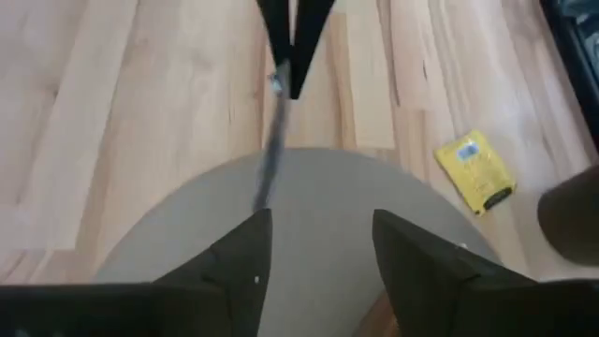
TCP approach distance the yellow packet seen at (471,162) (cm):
20
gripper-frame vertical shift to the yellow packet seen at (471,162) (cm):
down: 5
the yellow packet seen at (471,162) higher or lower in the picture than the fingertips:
higher
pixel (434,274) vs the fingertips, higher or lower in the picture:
lower
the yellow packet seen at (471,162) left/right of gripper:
right
